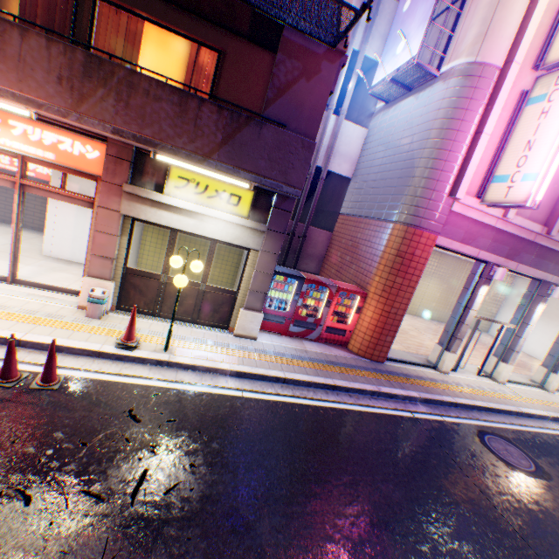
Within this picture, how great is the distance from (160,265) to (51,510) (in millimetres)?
7851

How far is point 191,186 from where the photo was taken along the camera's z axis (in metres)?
6.82

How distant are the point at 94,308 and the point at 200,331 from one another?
8.53 feet

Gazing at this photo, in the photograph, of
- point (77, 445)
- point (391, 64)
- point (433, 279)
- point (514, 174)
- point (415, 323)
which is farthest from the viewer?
point (433, 279)

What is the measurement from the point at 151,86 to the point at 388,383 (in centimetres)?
920

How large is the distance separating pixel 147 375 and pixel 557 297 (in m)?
13.3

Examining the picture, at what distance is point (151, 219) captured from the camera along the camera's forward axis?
6820 millimetres

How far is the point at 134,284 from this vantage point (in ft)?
24.2

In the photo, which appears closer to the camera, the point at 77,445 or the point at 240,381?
the point at 77,445

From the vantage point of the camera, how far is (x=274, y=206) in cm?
737

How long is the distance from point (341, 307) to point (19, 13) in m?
10.9

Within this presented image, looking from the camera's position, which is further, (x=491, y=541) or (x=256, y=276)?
(x=256, y=276)

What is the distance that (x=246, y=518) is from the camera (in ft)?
12.2

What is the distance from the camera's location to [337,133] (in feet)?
37.7

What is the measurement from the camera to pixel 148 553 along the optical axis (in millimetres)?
3072

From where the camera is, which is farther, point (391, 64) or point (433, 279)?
point (433, 279)

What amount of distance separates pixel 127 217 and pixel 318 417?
648cm

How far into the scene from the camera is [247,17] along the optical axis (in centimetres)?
576

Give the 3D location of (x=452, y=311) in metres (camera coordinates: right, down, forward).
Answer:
(6.40, 1.18, 10.31)

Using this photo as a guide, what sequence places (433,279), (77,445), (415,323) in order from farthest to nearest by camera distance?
(433,279), (415,323), (77,445)

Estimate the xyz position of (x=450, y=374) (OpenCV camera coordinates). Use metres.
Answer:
(6.33, 3.52, 10.37)

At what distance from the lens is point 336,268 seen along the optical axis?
11.9 metres

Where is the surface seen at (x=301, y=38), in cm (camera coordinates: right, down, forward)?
(46, -494, 574)
